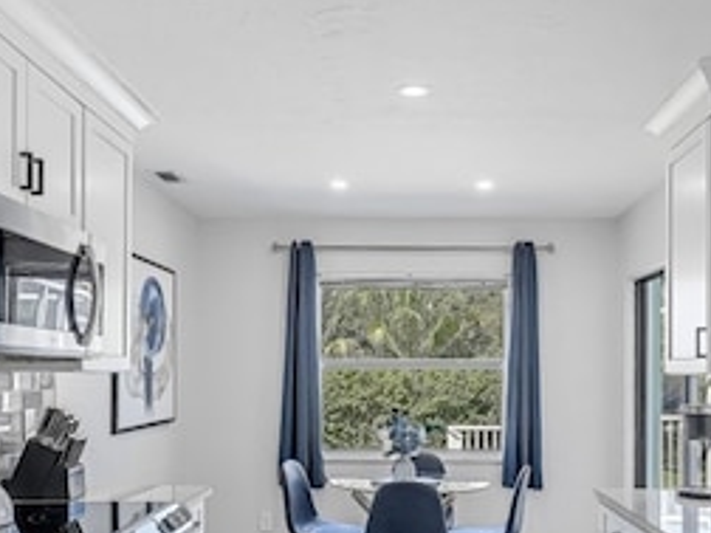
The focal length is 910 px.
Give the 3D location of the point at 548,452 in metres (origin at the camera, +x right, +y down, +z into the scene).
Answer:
(1.29, 1.24, 5.88)

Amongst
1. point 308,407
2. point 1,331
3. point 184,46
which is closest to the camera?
point 1,331

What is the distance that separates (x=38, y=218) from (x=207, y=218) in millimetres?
3845

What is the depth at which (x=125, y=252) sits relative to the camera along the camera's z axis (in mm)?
3514

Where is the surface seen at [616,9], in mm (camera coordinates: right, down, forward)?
(739, -709, 2630)

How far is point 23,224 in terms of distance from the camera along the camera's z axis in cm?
226

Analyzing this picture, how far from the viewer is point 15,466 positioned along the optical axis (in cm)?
307

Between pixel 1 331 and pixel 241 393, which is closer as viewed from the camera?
pixel 1 331

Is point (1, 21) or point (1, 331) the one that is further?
point (1, 21)

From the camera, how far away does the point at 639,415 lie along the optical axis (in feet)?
18.5

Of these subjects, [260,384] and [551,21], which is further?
[260,384]

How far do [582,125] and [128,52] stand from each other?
1.82 metres

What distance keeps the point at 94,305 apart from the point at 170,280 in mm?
2866

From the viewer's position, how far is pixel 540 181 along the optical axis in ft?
16.1

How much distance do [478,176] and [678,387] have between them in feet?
5.59

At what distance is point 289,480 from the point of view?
4999 mm

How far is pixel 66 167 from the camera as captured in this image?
9.87ft

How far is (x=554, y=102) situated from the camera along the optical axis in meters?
3.50

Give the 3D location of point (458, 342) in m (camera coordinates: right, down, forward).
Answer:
(0.71, 0.53, 6.14)

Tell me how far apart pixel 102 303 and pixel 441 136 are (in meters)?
1.65

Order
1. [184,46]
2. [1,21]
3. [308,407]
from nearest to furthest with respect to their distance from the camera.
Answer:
[1,21], [184,46], [308,407]

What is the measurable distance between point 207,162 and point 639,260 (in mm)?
2645

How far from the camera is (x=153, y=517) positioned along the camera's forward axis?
2.75 metres
